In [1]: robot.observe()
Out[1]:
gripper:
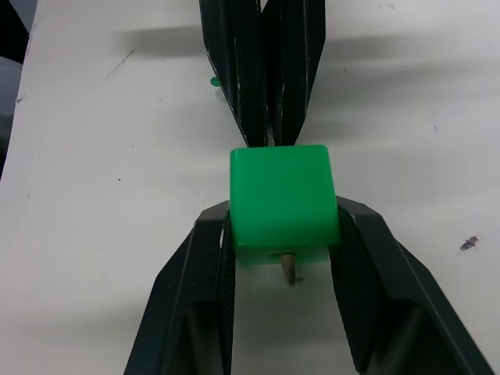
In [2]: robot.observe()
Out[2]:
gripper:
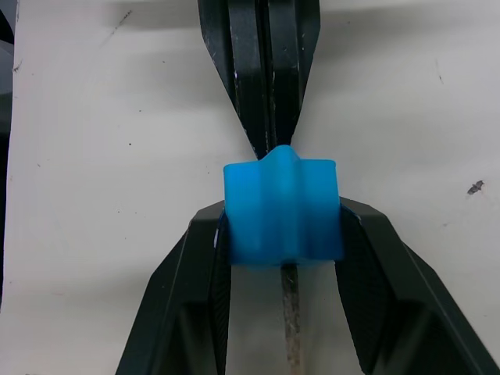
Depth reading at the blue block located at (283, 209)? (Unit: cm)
~7.5 cm
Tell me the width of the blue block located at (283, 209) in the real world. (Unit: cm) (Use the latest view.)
~3.1 cm
